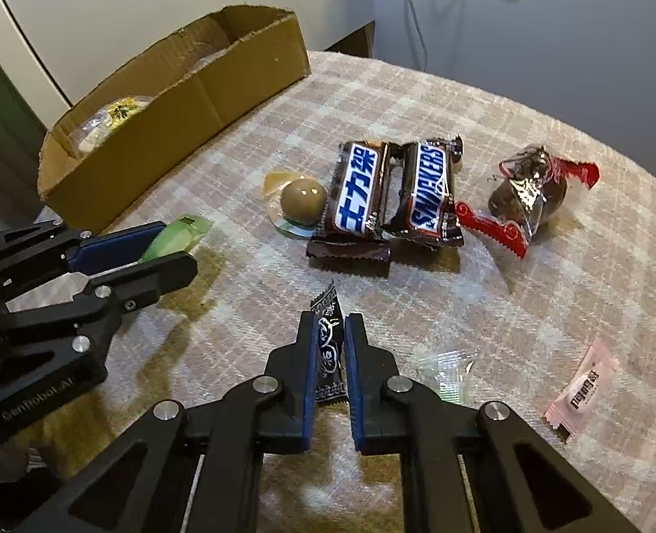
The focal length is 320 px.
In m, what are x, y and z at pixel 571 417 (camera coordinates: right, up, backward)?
(0.110, -0.071, -0.101)

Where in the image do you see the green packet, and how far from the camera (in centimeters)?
(178,232), 14.8 centimeters

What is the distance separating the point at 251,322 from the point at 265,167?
0.107 metres

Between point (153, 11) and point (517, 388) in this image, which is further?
point (153, 11)

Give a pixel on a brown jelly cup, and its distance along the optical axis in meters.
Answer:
(302, 197), 0.169 meters

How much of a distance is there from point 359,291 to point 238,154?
139mm

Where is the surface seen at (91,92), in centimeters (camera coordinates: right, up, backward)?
(-26.6, 18.7, -24.2)

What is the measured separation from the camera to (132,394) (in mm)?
145

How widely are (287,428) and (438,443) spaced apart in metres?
0.035

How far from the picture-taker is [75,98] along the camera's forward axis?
9.83 inches

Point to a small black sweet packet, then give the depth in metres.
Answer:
(325,303), 0.142 metres

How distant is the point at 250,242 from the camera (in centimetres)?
17.8

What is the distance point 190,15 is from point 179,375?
434 mm

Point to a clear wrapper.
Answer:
(447, 365)

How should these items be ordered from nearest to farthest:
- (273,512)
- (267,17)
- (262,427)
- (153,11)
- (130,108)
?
1. (262,427)
2. (273,512)
3. (130,108)
4. (267,17)
5. (153,11)

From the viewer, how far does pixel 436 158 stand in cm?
15.7

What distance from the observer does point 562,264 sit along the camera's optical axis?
135 mm

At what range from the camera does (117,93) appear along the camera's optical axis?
0.866ft

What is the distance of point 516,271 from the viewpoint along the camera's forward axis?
0.460ft

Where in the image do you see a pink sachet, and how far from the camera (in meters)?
(581, 391), 0.103 meters

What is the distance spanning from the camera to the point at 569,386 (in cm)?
10.7

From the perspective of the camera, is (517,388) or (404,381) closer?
(404,381)
